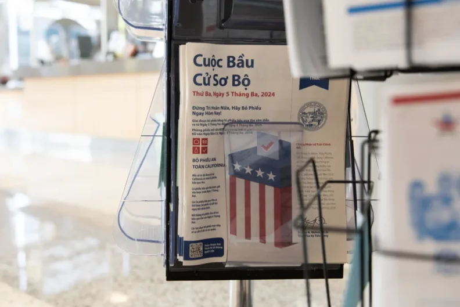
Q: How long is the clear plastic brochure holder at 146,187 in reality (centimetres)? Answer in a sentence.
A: Lengthwise, the clear plastic brochure holder at 146,187 comes in at around 25.9 cm.
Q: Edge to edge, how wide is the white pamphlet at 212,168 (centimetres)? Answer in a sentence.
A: The white pamphlet at 212,168 measures 20.1 cm across.
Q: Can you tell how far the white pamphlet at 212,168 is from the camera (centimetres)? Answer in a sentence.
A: The distance between the lens and the white pamphlet at 212,168 is 77.6 cm.
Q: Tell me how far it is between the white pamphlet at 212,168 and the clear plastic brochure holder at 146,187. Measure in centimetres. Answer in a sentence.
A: The real-world distance between the white pamphlet at 212,168 and the clear plastic brochure holder at 146,187 is approximately 12.2 cm.
